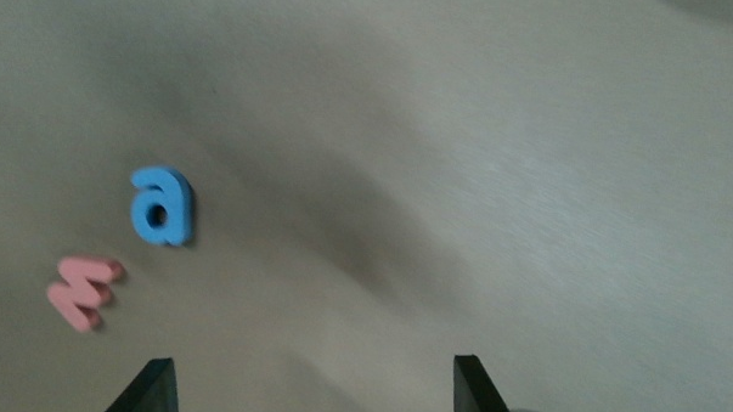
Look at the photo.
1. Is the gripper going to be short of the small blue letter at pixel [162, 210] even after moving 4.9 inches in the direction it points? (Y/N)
N
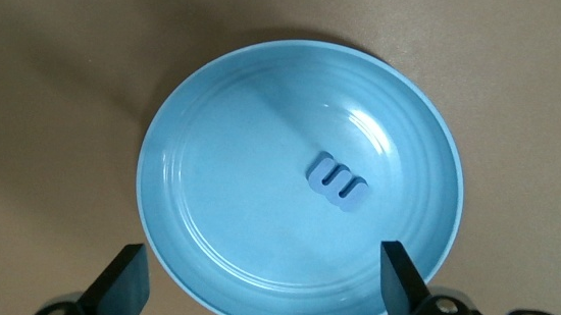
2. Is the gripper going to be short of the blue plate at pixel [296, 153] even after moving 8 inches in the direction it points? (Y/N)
N
